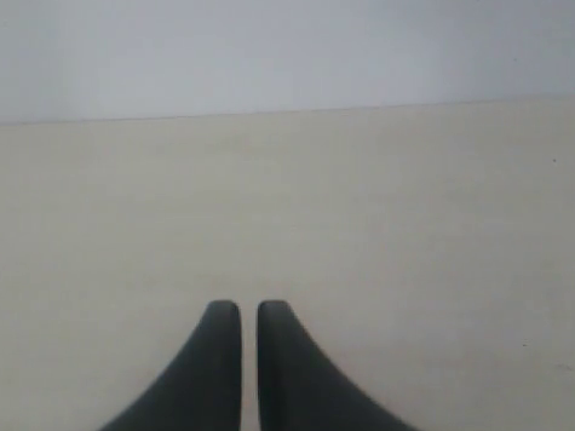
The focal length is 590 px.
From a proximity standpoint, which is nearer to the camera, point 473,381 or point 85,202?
point 473,381

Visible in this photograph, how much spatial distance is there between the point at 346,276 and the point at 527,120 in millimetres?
302

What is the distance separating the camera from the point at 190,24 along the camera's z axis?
56.3 centimetres

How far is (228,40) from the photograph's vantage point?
22.62 inches

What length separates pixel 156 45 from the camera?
22.56 inches

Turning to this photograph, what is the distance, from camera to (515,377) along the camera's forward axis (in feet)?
1.079

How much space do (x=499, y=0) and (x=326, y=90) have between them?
0.582 feet

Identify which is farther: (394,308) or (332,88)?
(332,88)

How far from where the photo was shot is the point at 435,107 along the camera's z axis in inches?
24.64

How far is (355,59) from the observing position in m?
0.594

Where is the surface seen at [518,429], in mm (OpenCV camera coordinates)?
(112, 103, 301)

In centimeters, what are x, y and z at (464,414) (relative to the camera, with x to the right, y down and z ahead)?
(8.8, 10.0, 30.9)

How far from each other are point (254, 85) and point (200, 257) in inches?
9.72

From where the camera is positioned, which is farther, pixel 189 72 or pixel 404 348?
pixel 189 72

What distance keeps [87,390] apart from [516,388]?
0.747 ft

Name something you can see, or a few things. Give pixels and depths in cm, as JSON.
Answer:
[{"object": "pale cream table", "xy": [446, 220], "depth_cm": 45.2}]

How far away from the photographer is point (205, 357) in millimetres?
99

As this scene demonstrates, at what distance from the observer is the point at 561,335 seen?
1.162ft
